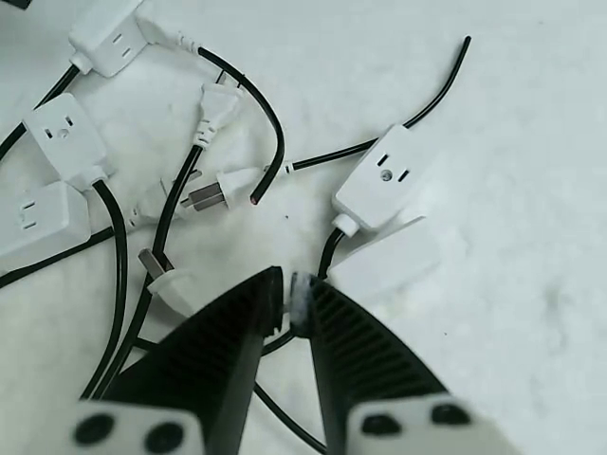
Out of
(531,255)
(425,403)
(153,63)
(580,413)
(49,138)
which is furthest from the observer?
(153,63)

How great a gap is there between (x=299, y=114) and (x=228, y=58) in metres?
0.060

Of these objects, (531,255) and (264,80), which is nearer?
(531,255)

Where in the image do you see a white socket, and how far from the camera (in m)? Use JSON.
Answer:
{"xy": [384, 180], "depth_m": 0.204}

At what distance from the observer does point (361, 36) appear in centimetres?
25.2

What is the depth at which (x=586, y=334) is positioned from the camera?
189mm

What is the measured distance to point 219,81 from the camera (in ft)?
0.820

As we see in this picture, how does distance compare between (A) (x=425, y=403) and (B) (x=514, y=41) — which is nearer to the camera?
(A) (x=425, y=403)

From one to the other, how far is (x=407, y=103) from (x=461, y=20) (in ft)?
0.210

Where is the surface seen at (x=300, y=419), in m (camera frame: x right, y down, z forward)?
(-0.005, 0.084, 0.188)

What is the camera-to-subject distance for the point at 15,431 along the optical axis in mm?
198

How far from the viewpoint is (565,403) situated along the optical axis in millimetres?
181

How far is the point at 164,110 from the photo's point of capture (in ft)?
0.814

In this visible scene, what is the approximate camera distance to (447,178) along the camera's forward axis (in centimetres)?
21.8

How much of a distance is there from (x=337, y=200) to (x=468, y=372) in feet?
0.314

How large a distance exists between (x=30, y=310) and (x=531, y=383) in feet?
0.788

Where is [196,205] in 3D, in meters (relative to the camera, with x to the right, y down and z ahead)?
(-0.058, -0.011, 0.215)

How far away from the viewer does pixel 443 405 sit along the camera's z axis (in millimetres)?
79
